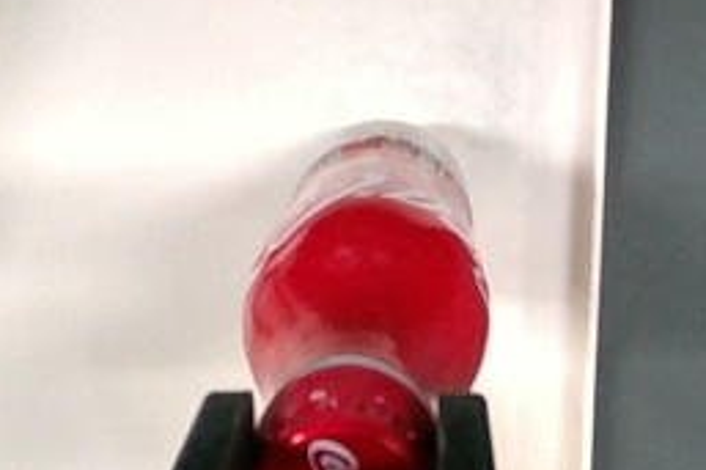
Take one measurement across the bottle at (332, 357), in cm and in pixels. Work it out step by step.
Real size ≈ 4.2 cm
Endpoints: (248, 357), (482, 357)
Apparent size = 482 − 248 = 234 px
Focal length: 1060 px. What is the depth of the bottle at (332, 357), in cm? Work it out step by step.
Depth = focal length × real size / apparent size = 1060 × 4.2 / 234 = 19.0 cm
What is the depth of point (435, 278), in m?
0.184
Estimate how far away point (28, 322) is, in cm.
36.3
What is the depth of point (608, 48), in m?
0.339
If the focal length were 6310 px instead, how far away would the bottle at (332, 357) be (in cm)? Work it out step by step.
Depth = focal length × real size / apparent size = 6310 × 4.2 / 234 = 113.3 cm
